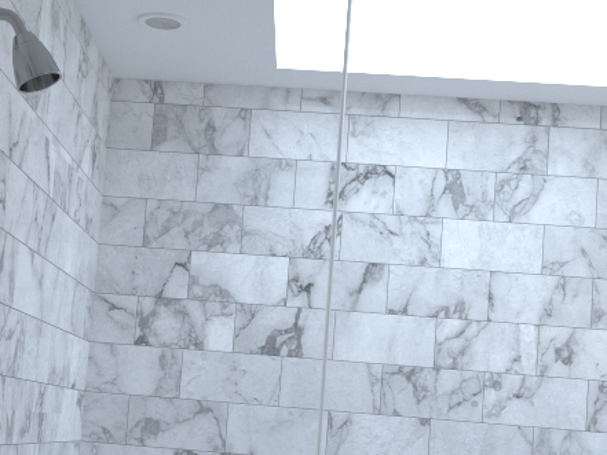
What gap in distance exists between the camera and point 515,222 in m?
6.42

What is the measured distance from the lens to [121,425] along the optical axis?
6.00 m

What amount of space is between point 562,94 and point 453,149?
2.09ft

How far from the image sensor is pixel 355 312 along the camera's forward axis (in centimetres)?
621

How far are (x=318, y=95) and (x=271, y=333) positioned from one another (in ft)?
4.83

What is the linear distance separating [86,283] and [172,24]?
4.88 ft

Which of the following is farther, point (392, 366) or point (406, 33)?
point (406, 33)

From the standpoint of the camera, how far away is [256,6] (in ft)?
21.3

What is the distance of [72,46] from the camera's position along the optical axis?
651 cm

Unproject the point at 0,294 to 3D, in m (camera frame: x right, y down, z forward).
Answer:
(-1.37, 0.30, 5.41)

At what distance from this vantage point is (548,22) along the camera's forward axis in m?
6.79

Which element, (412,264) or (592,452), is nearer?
(592,452)

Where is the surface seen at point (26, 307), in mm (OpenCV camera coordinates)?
(-1288, 371, 5592)

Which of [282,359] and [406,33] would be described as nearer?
[282,359]

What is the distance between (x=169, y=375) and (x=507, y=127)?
225 cm

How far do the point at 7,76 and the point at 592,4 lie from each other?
316cm

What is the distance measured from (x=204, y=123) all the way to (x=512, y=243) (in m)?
1.83

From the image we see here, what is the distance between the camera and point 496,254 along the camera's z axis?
6326 millimetres

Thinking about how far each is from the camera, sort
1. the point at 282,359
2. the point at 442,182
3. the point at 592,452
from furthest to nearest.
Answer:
the point at 442,182
the point at 282,359
the point at 592,452

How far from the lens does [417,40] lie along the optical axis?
22.3 ft

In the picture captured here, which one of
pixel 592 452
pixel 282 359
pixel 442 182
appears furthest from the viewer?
pixel 442 182

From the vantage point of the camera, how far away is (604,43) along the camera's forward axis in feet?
22.0

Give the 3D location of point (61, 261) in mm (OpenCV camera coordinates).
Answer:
(-1210, 171, 6022)
